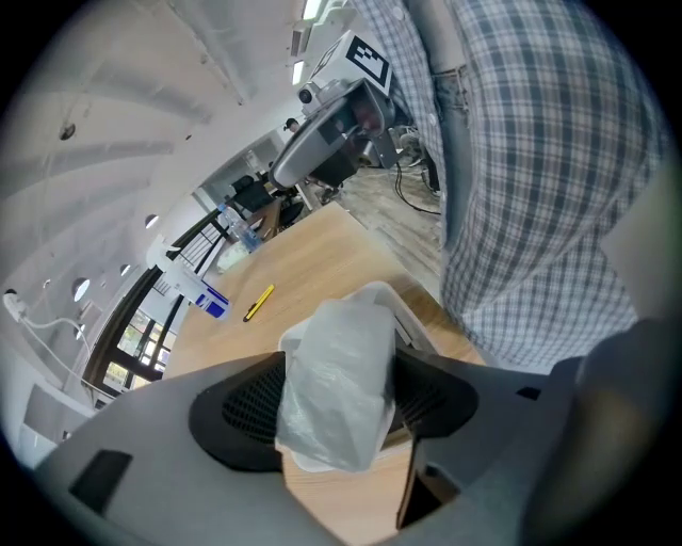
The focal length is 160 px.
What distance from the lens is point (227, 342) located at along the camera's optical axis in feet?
0.978

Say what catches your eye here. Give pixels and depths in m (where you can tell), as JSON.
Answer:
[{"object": "holder", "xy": [415, 326]}, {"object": "white tissue pack", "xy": [336, 372], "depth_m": 0.072}]

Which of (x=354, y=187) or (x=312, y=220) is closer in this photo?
(x=312, y=220)

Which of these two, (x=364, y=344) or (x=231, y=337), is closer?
(x=364, y=344)

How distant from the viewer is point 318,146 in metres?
0.128

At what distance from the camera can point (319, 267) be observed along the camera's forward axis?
339 mm

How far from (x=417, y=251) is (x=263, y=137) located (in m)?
5.382

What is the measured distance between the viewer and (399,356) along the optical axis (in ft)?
0.244

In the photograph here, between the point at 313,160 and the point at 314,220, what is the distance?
40.0 centimetres

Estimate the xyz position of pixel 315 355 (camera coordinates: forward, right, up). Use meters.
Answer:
(0.080, -0.012, -0.044)

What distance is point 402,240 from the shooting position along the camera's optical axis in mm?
1341

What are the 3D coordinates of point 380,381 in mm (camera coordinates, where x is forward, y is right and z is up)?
(65, 19, -50)

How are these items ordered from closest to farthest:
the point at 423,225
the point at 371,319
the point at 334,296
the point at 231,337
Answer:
the point at 371,319 → the point at 334,296 → the point at 231,337 → the point at 423,225

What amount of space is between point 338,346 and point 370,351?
17 millimetres

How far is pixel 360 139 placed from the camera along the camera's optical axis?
0.160m

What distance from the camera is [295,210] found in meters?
1.795

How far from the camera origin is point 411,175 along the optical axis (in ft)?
6.957

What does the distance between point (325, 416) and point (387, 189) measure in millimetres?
2559
